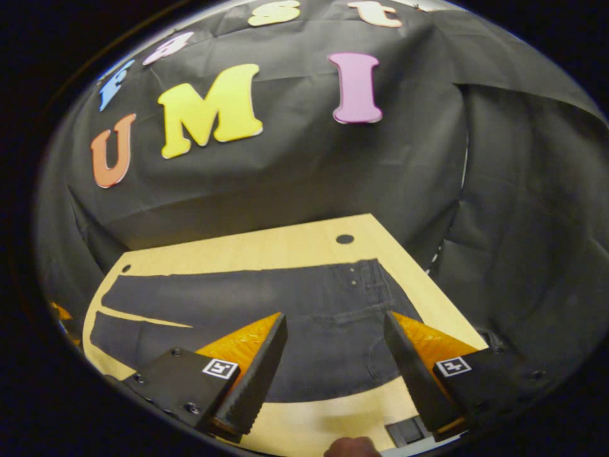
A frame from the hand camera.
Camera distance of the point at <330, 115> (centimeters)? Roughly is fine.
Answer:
Roughly 50 cm from the viewpoint.
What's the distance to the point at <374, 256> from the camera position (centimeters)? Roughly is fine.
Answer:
I'd say 48 cm.
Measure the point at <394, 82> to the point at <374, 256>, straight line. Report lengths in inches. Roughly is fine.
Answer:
Looks like 25 in.
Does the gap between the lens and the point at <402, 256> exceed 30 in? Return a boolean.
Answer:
False
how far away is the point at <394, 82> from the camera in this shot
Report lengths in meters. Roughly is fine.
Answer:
About 0.45 m.
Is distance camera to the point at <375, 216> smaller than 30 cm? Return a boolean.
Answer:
False
